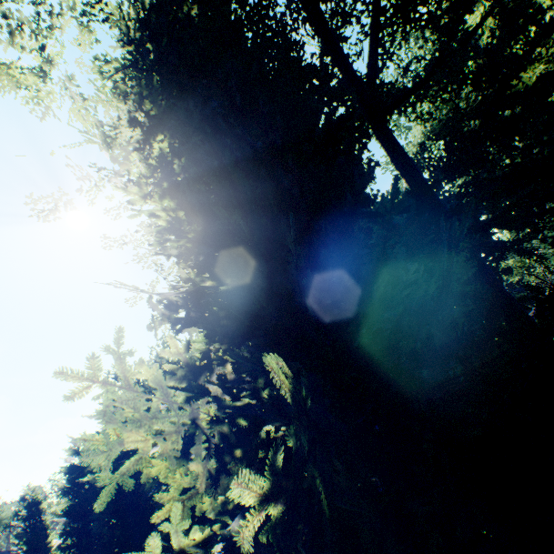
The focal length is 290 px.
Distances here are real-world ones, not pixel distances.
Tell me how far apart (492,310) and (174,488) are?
871 centimetres

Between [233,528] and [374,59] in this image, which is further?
[374,59]

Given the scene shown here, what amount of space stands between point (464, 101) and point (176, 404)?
28.4 meters

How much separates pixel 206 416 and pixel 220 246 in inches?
143

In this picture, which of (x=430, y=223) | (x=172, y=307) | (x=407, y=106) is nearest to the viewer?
(x=430, y=223)

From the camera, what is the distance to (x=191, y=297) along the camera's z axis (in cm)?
649

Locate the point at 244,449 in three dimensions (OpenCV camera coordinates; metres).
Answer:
(-0.61, 3.21, 5.38)

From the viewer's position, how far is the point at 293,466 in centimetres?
269

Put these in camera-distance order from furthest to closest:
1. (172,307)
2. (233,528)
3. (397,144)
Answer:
(172,307)
(397,144)
(233,528)

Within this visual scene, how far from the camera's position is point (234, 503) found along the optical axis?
425cm

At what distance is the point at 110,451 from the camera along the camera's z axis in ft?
13.1

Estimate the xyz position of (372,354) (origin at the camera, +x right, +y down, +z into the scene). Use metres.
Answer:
(1.46, 1.18, 4.43)

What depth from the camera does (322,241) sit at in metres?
6.81

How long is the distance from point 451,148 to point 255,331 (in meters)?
27.6

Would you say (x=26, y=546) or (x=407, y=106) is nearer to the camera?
(x=407, y=106)

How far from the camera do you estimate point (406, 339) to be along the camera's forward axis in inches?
158

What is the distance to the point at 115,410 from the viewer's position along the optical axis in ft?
72.4

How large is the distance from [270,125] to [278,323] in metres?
4.01

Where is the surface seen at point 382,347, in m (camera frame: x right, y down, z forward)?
(1.69, 1.14, 4.67)

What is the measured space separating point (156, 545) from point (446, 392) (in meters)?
4.09

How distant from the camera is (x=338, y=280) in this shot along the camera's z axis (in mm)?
7228

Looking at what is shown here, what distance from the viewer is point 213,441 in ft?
18.5

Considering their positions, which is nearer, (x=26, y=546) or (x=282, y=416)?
(x=282, y=416)
